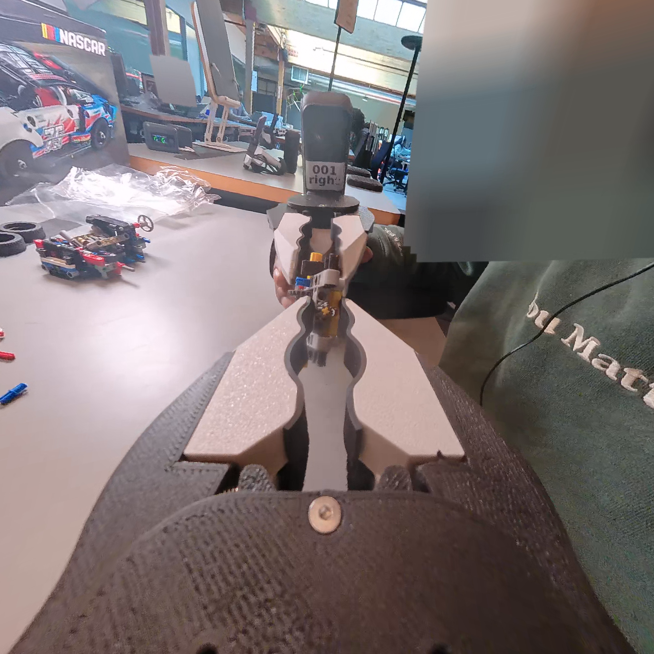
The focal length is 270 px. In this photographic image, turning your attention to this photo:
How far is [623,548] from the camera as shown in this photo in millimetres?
132

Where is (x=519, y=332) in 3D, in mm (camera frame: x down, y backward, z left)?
(4, -218, -153)

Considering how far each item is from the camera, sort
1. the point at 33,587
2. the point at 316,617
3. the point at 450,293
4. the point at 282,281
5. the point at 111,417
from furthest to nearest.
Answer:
the point at 450,293
the point at 282,281
the point at 111,417
the point at 33,587
the point at 316,617

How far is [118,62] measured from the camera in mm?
2777

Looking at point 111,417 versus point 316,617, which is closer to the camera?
point 316,617

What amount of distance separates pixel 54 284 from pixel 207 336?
0.188 m

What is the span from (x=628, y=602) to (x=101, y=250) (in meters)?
0.520

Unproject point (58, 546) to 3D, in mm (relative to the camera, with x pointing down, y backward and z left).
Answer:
(111, -138, 135)

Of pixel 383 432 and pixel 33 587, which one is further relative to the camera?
pixel 33 587

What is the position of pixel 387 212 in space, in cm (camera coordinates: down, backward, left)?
(-27.9, -66.9, -14.7)

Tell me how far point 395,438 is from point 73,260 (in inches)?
15.79

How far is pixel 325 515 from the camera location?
53 millimetres

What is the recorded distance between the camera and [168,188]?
54.0 cm

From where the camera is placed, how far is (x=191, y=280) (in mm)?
367

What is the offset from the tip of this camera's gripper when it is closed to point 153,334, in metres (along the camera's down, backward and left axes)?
(0.022, -0.119, 0.172)

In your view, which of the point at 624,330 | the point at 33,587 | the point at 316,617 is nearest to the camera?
the point at 316,617

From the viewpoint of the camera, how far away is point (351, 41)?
15.398ft

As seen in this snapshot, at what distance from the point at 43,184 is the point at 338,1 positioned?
272.3 centimetres

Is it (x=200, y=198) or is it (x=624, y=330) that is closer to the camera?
(x=624, y=330)

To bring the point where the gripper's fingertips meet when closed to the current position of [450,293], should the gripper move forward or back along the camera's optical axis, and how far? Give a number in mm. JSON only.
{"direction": "forward", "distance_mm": 244}

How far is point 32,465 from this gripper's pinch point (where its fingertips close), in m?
0.201

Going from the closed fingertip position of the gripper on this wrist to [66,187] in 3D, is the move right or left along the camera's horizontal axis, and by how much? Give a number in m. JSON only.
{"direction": "left", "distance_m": 0.414}

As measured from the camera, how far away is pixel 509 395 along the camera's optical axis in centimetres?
21.1

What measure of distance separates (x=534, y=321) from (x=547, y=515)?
19.6 centimetres

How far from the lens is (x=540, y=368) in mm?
193

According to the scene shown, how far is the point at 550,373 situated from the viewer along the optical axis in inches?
7.31

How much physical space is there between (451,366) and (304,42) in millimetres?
7035
